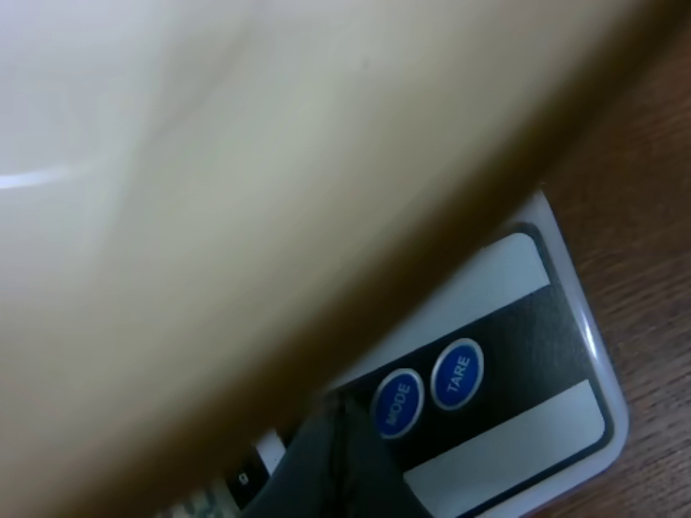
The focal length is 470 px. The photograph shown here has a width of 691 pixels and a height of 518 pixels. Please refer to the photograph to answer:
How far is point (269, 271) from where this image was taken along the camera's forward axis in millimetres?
120

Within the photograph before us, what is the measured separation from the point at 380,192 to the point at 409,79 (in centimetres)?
3.2

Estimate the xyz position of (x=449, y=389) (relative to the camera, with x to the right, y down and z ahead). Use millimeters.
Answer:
(23, 29, 102)

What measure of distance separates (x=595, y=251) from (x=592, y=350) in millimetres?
33

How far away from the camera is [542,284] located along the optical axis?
0.103m

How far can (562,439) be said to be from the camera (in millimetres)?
105

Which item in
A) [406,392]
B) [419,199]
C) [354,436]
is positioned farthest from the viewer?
[419,199]

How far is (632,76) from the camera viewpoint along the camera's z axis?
131mm

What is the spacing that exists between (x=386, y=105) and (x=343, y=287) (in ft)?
0.163

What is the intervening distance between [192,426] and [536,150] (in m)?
0.115

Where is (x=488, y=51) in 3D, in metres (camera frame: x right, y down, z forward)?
(0.039, -0.057, 0.127)

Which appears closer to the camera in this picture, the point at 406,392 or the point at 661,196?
the point at 406,392

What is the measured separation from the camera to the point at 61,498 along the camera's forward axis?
0.110m

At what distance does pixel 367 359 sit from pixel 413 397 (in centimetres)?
1.3

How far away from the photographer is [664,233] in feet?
0.422

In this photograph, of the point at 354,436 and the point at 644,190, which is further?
the point at 644,190

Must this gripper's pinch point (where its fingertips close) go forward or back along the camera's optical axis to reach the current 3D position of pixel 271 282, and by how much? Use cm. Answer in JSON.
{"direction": "forward", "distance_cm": 2.4}

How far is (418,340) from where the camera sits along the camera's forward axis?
10.1 cm

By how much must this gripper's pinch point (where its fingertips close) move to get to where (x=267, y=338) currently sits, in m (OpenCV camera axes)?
(-0.019, -0.014, 0.022)

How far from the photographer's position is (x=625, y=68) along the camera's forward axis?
13.1cm

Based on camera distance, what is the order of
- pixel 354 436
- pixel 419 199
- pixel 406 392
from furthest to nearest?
pixel 419 199 → pixel 406 392 → pixel 354 436

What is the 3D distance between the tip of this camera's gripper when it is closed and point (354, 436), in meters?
0.019

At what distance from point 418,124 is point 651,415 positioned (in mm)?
101

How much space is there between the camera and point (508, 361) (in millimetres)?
103

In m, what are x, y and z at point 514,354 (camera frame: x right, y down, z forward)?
(0.037, 0.021, 0.103)

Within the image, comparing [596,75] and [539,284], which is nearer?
[539,284]

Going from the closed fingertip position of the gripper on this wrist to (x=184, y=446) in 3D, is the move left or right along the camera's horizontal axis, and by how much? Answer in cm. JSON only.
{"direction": "left", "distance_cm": 3.8}
